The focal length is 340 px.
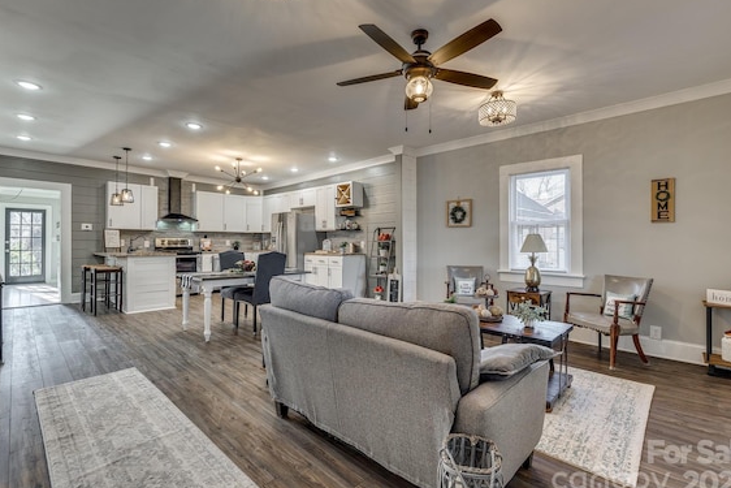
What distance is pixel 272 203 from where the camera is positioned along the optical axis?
28.5 feet

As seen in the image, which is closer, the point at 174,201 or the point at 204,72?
the point at 204,72

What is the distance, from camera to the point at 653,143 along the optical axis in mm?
3644

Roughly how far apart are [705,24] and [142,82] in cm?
462

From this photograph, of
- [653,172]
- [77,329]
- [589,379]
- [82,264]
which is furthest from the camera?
[82,264]

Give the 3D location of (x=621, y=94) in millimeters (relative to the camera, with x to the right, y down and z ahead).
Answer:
(2632, -1541, 3504)

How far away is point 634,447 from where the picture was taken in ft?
6.75

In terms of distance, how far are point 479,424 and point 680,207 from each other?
369 centimetres

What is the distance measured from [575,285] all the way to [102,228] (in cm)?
823

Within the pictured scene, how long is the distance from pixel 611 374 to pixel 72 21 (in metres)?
5.21

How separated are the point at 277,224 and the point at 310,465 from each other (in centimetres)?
615

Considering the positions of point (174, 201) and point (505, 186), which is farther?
point (174, 201)

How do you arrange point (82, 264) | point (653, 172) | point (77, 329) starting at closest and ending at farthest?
point (653, 172) → point (77, 329) → point (82, 264)

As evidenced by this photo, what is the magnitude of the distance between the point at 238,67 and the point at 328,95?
3.06 ft

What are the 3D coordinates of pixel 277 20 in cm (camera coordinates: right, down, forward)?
(-60, -154, 233)

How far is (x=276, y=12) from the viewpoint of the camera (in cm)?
225

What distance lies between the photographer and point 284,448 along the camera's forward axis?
2031mm

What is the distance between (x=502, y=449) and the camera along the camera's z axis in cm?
148

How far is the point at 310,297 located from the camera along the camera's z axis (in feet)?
6.98

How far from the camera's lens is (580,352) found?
12.6ft

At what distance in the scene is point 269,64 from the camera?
2.93 metres

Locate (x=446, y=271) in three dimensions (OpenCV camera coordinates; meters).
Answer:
(1.26, 0.42, 5.30)

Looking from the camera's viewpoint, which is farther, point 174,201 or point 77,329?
point 174,201
